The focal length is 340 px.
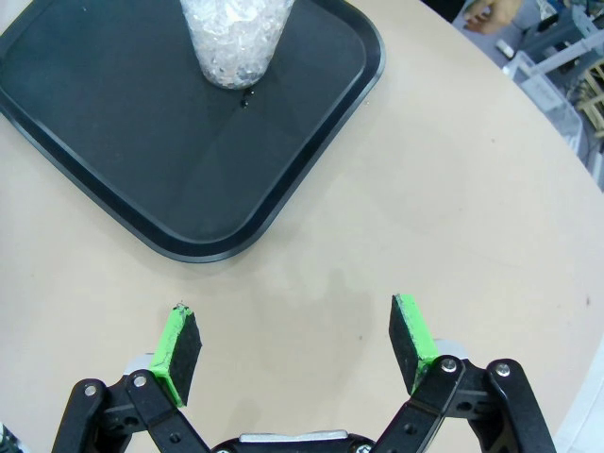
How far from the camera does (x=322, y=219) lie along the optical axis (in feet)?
0.84

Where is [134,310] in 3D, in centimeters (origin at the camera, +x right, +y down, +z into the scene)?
(-12.5, 5.6, 22.3)

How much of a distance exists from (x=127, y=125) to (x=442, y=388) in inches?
10.22

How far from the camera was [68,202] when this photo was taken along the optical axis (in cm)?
22.4

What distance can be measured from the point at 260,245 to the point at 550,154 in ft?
1.11

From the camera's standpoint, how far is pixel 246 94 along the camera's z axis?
0.819 ft

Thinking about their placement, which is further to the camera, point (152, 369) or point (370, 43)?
point (370, 43)

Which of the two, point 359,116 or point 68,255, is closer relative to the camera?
point 68,255

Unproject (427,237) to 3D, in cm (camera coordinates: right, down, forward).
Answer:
(10.1, 0.3, 27.1)

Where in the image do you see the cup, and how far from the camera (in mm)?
[235,39], 174 mm

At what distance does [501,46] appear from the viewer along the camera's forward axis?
5.131ft

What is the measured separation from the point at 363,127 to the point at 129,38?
8.59 inches

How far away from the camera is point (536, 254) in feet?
0.96

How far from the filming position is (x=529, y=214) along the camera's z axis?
298 mm

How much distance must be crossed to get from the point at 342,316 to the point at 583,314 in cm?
31.0

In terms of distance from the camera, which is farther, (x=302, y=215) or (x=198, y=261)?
(x=302, y=215)

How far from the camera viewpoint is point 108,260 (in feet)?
0.74

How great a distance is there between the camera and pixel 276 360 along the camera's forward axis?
0.775 ft
